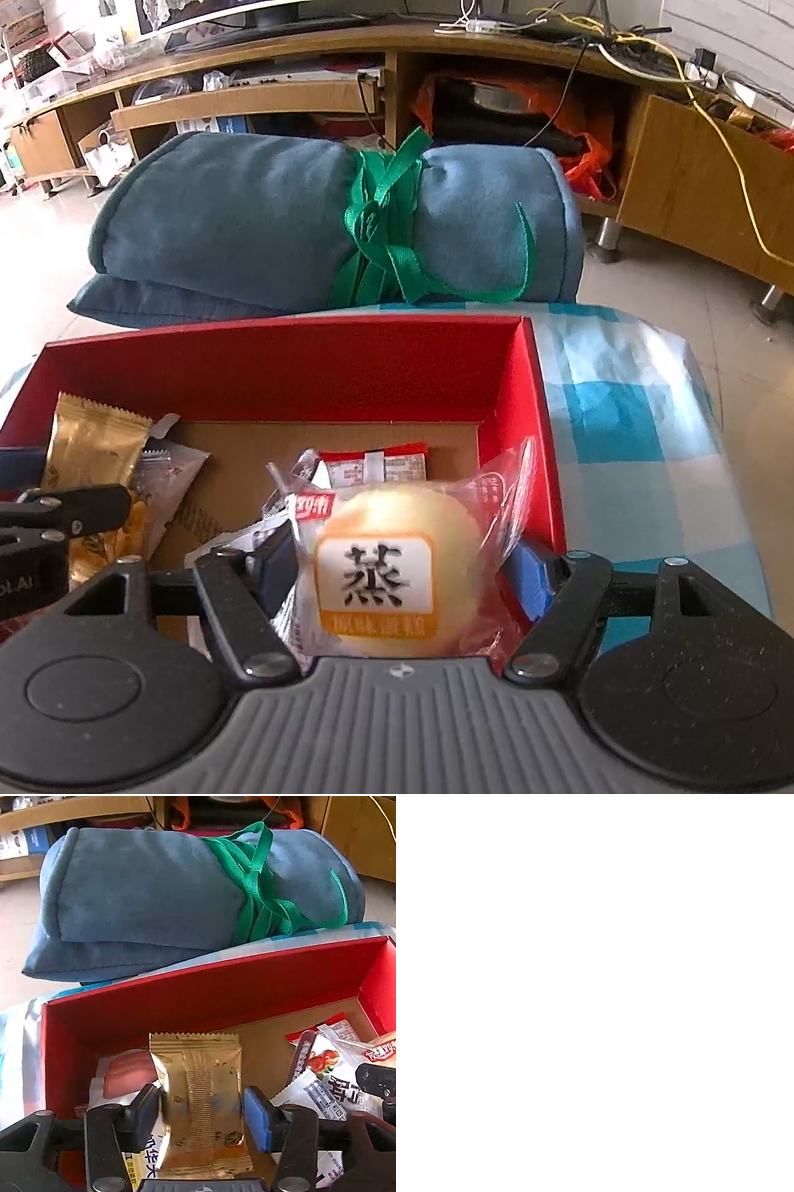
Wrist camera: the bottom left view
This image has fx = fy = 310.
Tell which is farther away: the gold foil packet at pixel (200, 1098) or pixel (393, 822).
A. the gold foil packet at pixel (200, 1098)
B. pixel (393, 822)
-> B. pixel (393, 822)
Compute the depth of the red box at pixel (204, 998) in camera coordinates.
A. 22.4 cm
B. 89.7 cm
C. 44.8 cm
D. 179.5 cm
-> A. 22.4 cm
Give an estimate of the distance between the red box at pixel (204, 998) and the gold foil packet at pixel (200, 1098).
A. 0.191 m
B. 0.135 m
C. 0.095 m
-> C. 0.095 m
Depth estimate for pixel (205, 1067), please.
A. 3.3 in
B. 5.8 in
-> B. 5.8 in
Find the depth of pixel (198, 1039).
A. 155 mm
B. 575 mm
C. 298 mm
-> A. 155 mm
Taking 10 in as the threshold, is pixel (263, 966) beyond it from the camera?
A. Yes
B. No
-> B. No
